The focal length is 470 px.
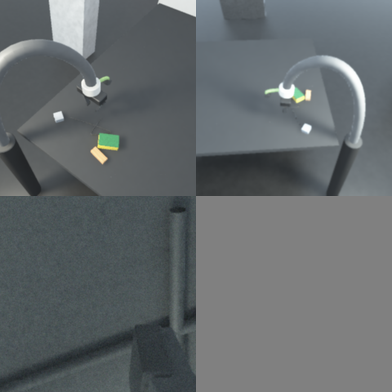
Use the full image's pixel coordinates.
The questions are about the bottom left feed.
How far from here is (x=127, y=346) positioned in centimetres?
19.2

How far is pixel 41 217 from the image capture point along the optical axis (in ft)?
0.539

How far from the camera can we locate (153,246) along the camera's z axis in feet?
0.576

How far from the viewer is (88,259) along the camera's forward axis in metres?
0.175

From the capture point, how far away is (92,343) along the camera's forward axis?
0.196 metres

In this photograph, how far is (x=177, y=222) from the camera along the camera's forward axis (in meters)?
0.166
